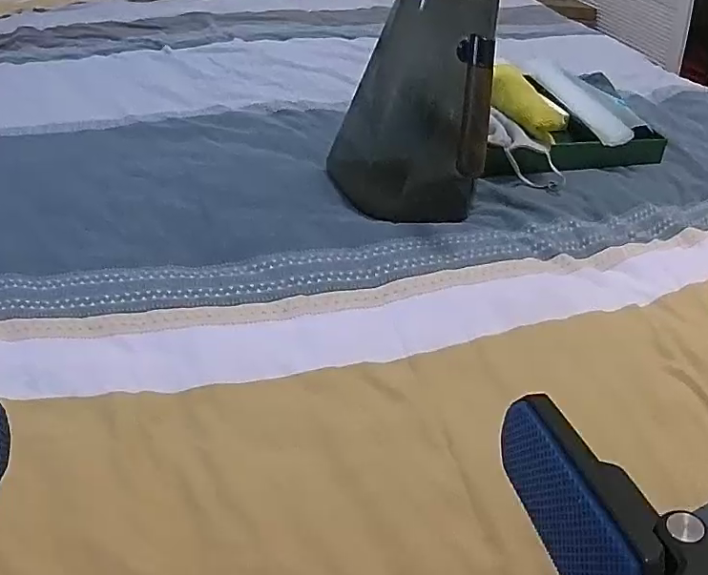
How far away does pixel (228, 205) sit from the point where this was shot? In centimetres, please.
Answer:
Close to 50.5cm.
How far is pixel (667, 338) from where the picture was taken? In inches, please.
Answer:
I'd say 17.2in.
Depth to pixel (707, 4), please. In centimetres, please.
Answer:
About 152.5cm from the camera.
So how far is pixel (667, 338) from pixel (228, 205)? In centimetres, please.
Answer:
Looks like 39.3cm.
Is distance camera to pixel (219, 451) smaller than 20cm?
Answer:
No.
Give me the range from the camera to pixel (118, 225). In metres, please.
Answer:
0.464m or so.
